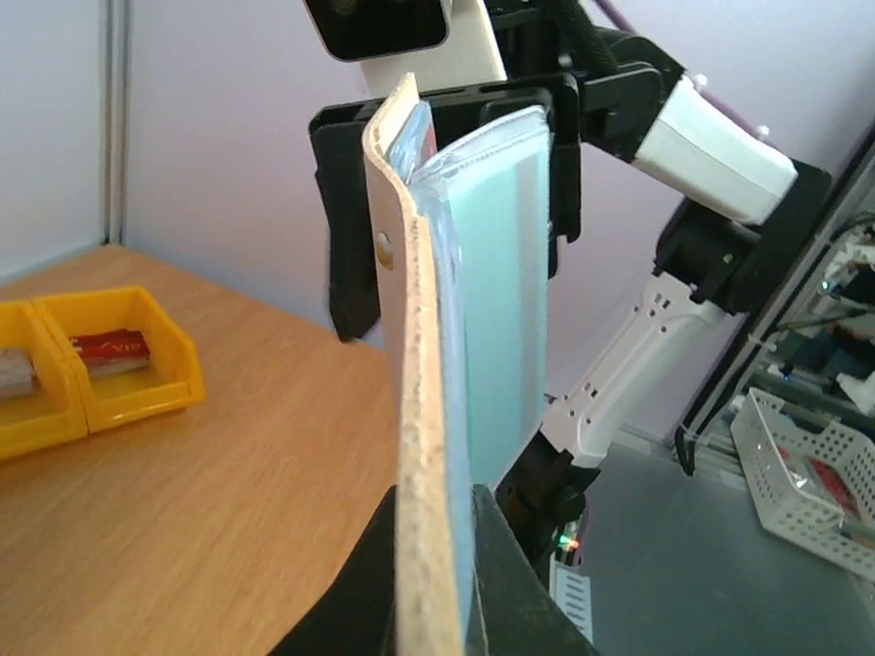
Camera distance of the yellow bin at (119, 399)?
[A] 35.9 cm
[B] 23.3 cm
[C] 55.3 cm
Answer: C
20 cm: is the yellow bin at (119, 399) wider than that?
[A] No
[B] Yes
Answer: A
